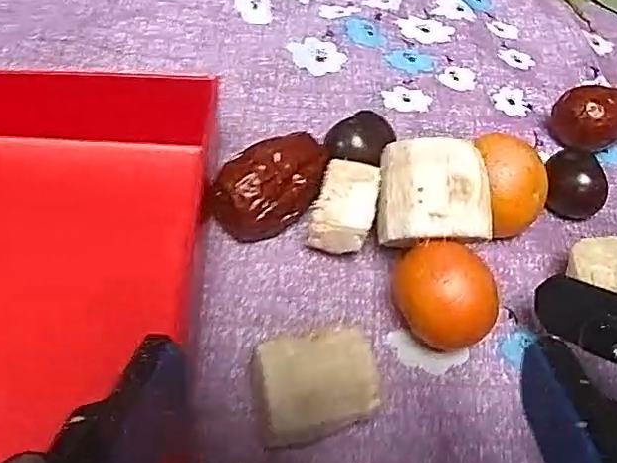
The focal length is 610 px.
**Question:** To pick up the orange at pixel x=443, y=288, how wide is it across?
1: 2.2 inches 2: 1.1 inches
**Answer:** 2

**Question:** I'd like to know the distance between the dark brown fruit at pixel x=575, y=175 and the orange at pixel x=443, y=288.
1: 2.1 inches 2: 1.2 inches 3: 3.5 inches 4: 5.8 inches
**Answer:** 3

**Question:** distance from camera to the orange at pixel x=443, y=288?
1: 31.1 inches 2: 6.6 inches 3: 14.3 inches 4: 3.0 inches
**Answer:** 2

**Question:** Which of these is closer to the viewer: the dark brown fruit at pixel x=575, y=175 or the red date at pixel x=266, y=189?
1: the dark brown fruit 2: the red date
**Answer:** 2

